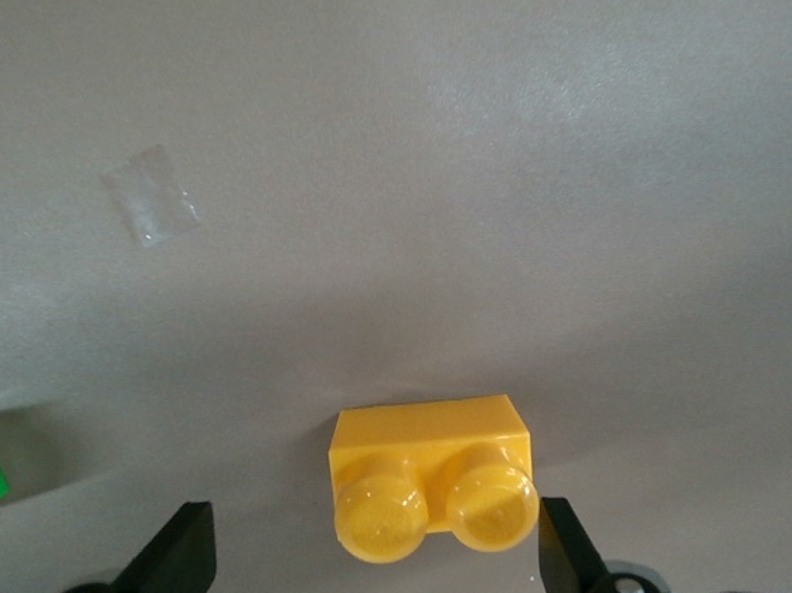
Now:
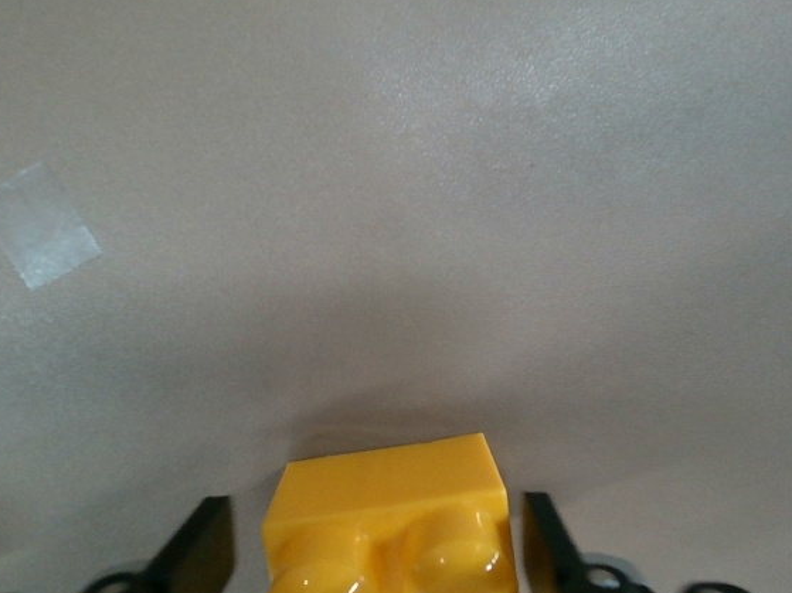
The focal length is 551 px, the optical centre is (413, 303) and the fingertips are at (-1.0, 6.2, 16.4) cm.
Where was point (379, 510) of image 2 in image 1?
[424, 443]
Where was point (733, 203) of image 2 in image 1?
[728, 212]
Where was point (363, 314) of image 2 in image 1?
[413, 288]
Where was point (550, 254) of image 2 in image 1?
[572, 246]
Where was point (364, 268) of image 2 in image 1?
[417, 249]
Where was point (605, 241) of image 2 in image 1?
[619, 238]
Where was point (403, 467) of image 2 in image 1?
[440, 416]
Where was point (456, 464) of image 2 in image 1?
[486, 415]
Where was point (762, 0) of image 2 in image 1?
[760, 46]
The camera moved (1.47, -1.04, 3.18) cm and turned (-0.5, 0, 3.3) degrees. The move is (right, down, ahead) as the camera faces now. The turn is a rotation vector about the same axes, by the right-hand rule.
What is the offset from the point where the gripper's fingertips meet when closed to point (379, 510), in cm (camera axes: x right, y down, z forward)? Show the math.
In image 1: (424, 443)
Lens distortion: small
With the camera's turn undone = (424, 443) rotated by (0.5, 0, -3.3) degrees = (432, 437)
Shift in y = 437 − 510 = -73 px
Pixels from centre = 437 − 303 = 134 px
Depth = (focal length × move down − pixels from centre × move ahead) / shift = (551 × (-1.04) − 134 × 3.18) / (-73) = (-573.04 − 426.12) / (-73) = -999.16 / (-73) = 13.7 cm
Right of the camera = (x − centre x) × depth / focal length = (379 − 413) × 13.7 / 551 = -0.8 cm
Down from the camera = (y − centre y) × depth / focal length = (510 − 303) × 13.7 / 551 = 5.1 cm
From the fingertips = (right, down, depth) − fingertips = (-0.8, 5.1, 13.7) − (-1.0, 6.2, 16.4) = (0.2, -1.1, -2.7) cm
Between the fingers? maybe
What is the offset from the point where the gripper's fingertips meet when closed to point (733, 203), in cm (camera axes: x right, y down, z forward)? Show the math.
In image 1: (728, 212)
Lens distortion: small, but the parallax is too slight for a reliable depth
Estimated depth ≈ 16.8 cm
Right of the camera = (x − centre x) × depth / focal length = (733 − 413) × 16.8 / 551 = 9.8 cm
Down from the camera = (y − centre y) × depth / focal length = (203 − 303) × 16.8 / 551 = -3.0 cm
From the fingertips = (right, down, depth) − fingertips = (9.8, -3.0, 16.8) − (-1.0, 6.2, 16.4) = (10.8, -9.2, 0.4) cm
Between the fingers? no
